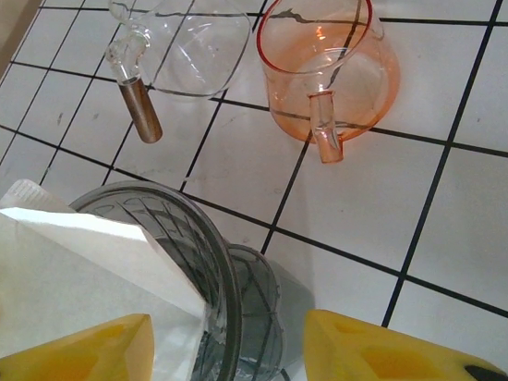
the brown handle at [136, 94] sideways distance from gripper	2.8 in to the left
Wrist-cam up/down from the gripper axis toward the brown handle at [136, 94]	up
depth at the brown handle at [136, 94]	11.9 in
